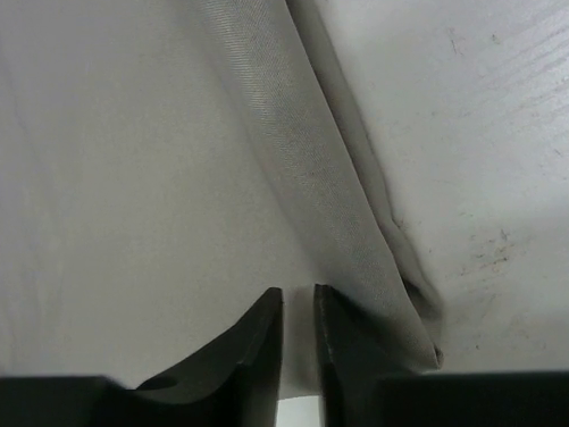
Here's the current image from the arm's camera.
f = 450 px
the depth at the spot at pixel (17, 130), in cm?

30.5cm.

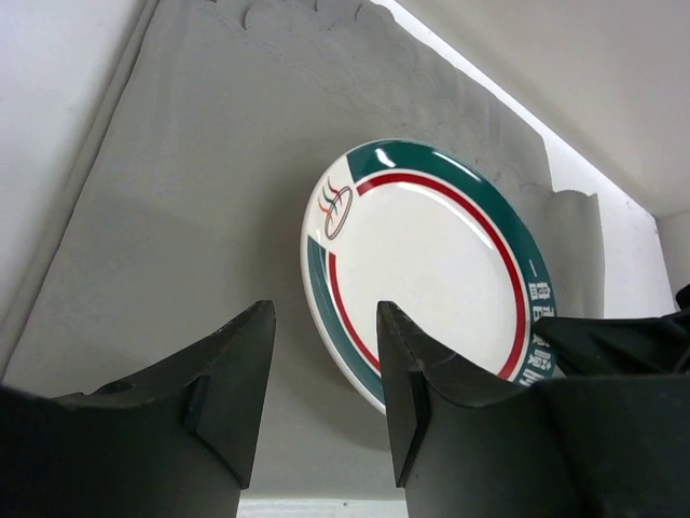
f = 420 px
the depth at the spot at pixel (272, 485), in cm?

23.2cm.

